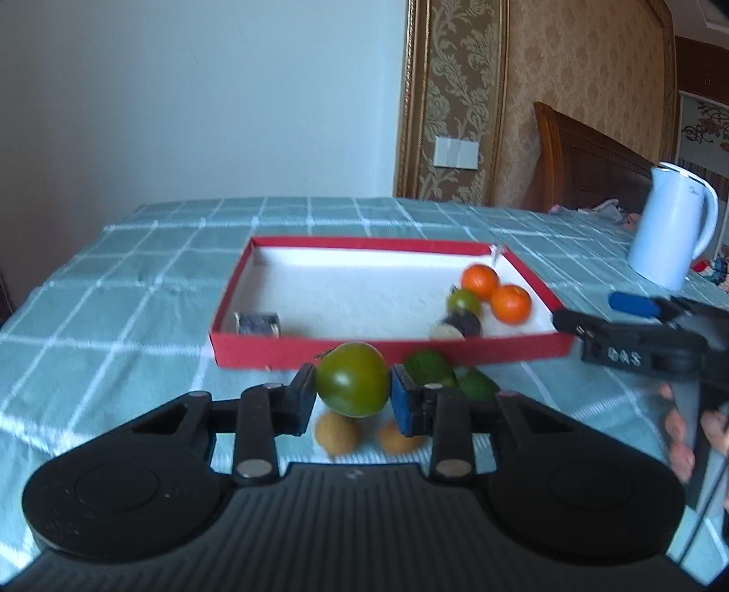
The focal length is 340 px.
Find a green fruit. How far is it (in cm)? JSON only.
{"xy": [353, 377], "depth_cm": 13.6}
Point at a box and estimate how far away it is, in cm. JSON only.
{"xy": [335, 290], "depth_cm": 35.4}
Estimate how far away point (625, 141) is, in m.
1.462
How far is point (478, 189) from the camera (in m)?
1.061
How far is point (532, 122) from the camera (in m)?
1.096
